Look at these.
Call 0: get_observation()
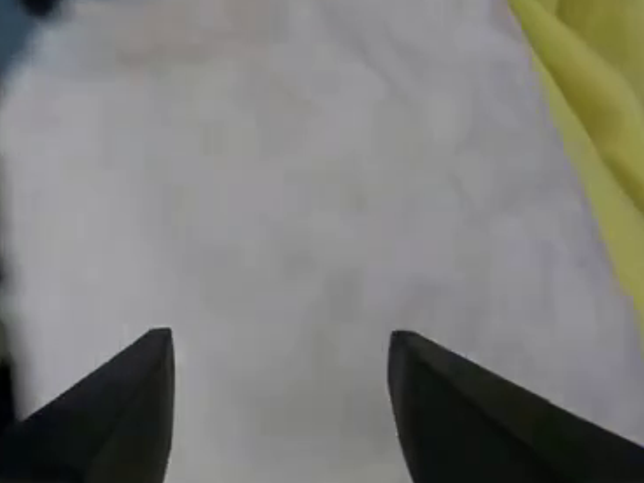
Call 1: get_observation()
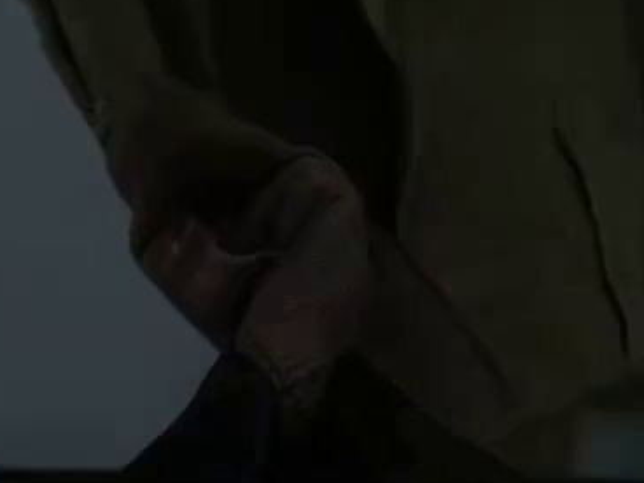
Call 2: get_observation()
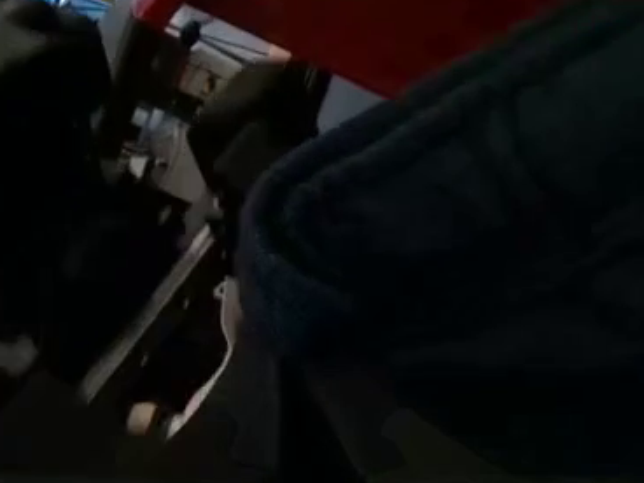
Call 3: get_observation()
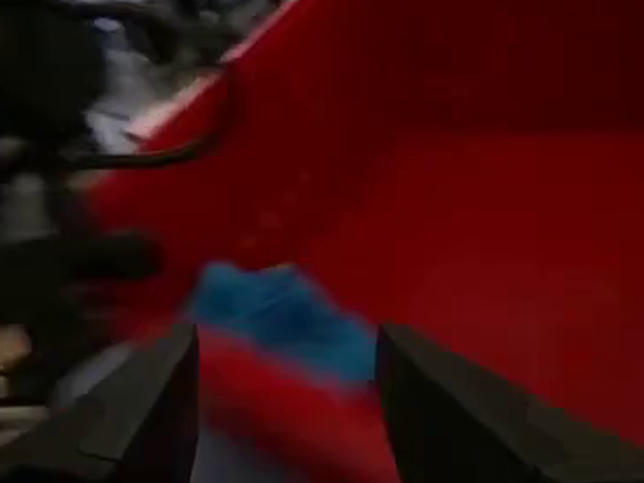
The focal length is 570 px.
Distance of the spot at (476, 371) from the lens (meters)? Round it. 0.09 m
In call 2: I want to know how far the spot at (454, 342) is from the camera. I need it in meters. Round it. 0.12 m
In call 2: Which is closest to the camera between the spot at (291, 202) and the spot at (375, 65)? the spot at (291, 202)
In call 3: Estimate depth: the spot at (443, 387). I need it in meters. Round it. 0.08 m
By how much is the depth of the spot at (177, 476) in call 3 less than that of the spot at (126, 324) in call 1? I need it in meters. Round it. 0.16 m
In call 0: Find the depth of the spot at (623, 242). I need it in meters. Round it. 0.19 m
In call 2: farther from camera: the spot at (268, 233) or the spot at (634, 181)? the spot at (634, 181)
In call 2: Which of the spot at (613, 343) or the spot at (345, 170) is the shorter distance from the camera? the spot at (345, 170)
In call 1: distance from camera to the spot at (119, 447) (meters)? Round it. 0.24 m
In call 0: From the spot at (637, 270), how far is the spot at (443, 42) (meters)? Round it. 0.10 m
